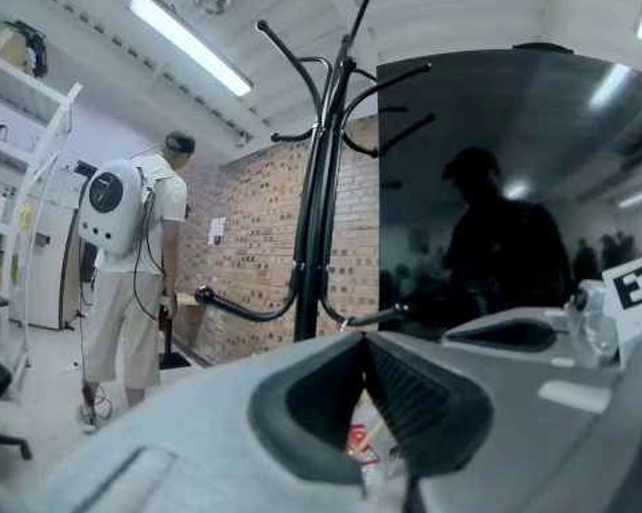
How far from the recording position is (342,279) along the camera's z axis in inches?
47.95

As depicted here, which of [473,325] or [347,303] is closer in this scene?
[473,325]

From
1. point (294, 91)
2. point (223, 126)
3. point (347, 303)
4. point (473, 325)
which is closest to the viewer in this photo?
point (473, 325)

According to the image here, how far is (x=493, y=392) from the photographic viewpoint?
42 millimetres

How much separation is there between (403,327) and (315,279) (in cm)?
17.0

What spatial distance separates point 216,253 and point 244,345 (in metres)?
0.927

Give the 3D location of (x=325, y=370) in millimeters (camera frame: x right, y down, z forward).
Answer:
(1, 49, 82)

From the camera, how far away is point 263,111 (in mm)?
1855

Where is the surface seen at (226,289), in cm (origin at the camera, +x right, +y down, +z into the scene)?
(-83.5, 29.4, 173.7)

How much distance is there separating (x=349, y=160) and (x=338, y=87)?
1.214 metres

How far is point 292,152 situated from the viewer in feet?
5.455

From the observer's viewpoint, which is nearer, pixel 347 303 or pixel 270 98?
pixel 347 303

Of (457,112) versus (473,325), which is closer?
(473,325)

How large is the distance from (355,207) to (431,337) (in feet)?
3.511

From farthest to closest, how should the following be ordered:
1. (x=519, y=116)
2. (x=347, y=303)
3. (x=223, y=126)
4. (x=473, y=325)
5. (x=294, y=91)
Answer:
(x=223, y=126), (x=294, y=91), (x=347, y=303), (x=519, y=116), (x=473, y=325)

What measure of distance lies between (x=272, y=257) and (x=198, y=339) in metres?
1.211

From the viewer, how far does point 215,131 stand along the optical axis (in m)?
1.974

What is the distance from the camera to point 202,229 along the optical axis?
2162mm

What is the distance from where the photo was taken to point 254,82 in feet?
4.835

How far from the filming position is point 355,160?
1.314 metres

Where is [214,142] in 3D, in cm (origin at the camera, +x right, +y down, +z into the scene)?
(-126.3, -126.5, 200.5)

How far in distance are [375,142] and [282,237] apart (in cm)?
97.7

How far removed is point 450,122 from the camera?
0.991 ft
